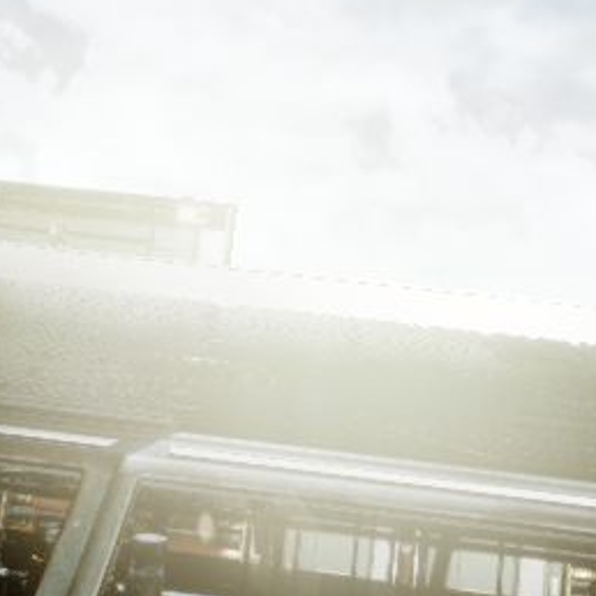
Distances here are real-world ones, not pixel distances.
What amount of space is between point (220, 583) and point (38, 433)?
7.39 meters

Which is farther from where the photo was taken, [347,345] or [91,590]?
[347,345]

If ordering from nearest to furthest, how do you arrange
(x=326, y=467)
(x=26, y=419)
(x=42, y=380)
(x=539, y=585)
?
(x=326, y=467) < (x=26, y=419) < (x=42, y=380) < (x=539, y=585)

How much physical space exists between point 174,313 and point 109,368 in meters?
0.63

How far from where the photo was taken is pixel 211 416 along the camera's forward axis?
141 inches

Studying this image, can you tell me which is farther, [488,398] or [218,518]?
[218,518]

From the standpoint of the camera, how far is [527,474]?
3.41 metres

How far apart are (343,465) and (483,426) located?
947 millimetres

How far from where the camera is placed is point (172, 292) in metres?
4.65

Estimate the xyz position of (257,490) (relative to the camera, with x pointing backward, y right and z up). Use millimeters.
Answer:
(-2561, -135, -645)

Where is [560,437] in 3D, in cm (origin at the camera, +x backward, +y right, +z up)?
(-360, 126, -66)

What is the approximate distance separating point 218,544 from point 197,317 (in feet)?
20.8

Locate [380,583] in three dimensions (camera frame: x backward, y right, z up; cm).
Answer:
(-956, 103, -353)

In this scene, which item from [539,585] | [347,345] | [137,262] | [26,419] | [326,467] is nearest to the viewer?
[326,467]

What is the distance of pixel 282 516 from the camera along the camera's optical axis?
9732 mm

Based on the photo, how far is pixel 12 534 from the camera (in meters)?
10.1

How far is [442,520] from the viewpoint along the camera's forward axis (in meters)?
2.52

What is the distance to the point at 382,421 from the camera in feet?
11.9

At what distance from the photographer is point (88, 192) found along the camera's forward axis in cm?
749

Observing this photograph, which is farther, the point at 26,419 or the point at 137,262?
the point at 137,262

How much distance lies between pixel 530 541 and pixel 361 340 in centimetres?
653

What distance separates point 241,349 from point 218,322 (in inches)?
11.4

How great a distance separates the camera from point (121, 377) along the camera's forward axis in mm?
3785
